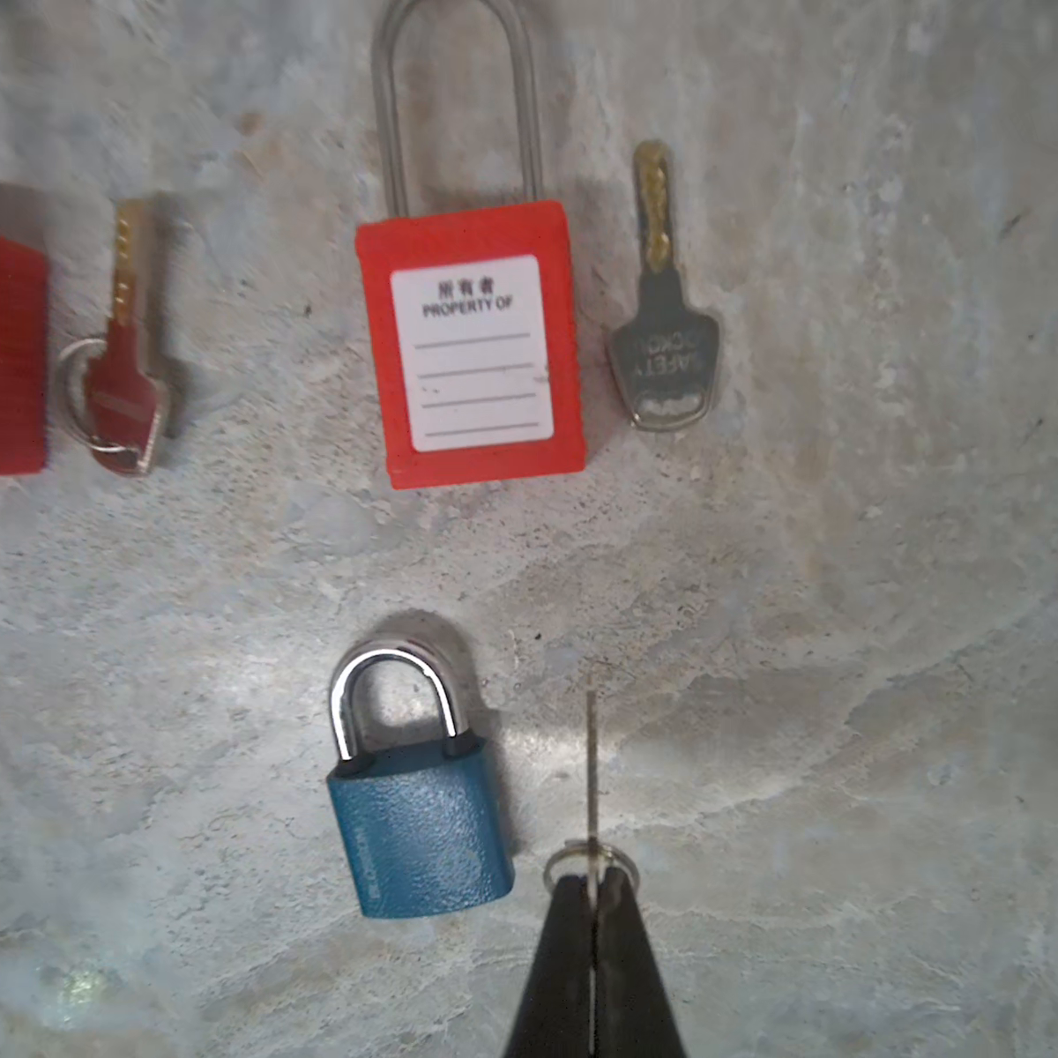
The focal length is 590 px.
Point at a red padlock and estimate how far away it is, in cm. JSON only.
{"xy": [469, 277], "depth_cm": 10.8}
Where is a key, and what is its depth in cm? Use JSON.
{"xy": [663, 350], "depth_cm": 12.6}
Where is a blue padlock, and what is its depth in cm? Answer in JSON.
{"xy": [410, 795], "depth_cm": 13.5}
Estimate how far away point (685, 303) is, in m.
0.126
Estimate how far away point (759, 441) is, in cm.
13.1
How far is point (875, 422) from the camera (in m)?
0.130
